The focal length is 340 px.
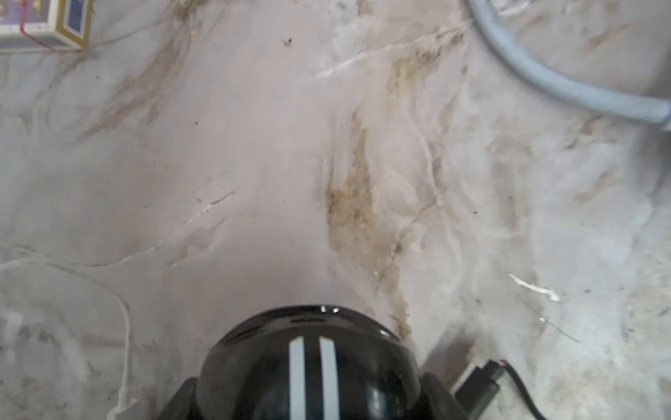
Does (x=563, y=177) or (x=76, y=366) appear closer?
(x=563, y=177)

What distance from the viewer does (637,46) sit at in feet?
0.43

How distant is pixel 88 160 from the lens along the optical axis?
6.45 inches

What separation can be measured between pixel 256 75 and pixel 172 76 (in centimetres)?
4.4

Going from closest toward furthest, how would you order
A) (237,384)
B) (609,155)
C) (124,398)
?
1. (237,384)
2. (609,155)
3. (124,398)

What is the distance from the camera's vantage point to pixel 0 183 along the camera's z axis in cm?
17.1

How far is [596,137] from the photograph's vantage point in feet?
0.44

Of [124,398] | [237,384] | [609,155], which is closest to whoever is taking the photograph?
[237,384]

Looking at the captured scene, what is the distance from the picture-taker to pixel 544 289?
0.435 feet

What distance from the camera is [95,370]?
0.16 meters

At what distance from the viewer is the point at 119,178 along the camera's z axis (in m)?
0.16

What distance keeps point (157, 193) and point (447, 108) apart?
136 millimetres

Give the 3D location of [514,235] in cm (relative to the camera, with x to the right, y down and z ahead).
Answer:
(6.8, 0.9, 13.5)

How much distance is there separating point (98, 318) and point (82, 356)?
2.0cm

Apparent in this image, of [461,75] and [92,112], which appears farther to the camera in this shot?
[92,112]

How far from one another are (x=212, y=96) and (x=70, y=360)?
14.0 centimetres

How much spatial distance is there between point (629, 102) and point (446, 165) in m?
0.06

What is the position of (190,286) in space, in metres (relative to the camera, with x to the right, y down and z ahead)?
(-0.068, 0.033, 0.152)

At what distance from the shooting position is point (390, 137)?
14.3cm

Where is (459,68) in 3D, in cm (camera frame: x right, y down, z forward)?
(5.0, -5.4, 14.1)

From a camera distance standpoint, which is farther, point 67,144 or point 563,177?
point 67,144

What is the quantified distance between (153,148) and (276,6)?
0.285 ft

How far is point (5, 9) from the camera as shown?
154 millimetres
